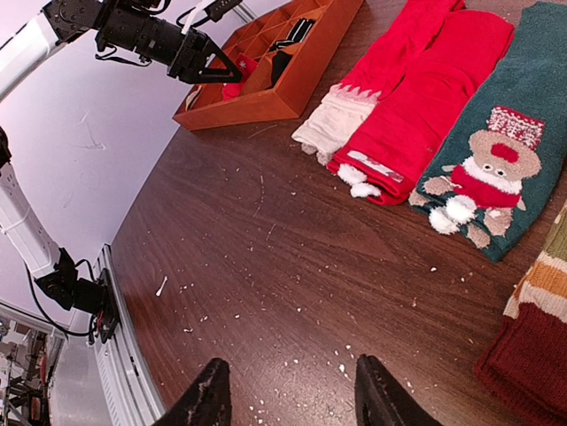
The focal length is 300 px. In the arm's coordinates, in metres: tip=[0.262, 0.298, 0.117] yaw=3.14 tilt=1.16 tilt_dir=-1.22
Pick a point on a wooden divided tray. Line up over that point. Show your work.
Wooden divided tray: at (259, 104)
Going straight down, the gripper lands at: (398, 376)
Offset right in the image: about -0.099 m
Offset up in the image: about 0.321 m
Image right, in the arm's axes = (cos(yaw), sin(yaw)) = (cos(3.14), sin(3.14)) = (-1.000, 0.002)
Image up, in the arm's axes = (-sin(yaw), cos(yaw)) = (-0.002, -1.000)
Move = offset right * image right + offset up * image up = -0.099 * (-1.000, 0.002) + 0.321 * (-0.002, -1.000) = (0.098, -0.321) m
Target = tip + move = (0.262, 0.298) + (0.098, -0.321) = (0.360, -0.023) m
Distance to move = sqrt(0.098^2 + (-0.321)^2) = 0.336 m
Lined up before the move (within 0.02 m)? 0.336 >= 0.02, so no
